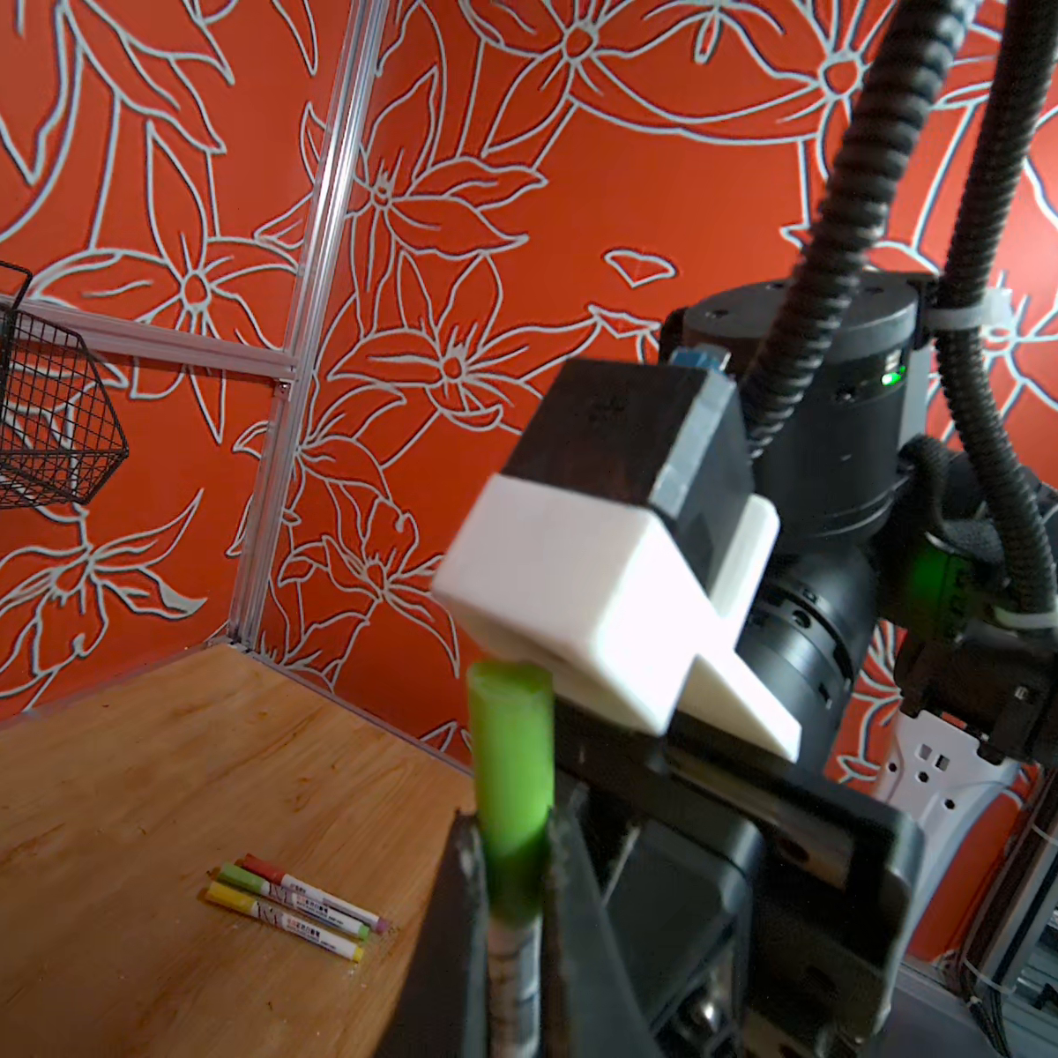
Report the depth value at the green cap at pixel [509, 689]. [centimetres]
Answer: 7.9 cm
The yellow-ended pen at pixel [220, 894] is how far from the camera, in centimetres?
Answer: 49.9 cm
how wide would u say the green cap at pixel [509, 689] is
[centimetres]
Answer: 1.1 cm
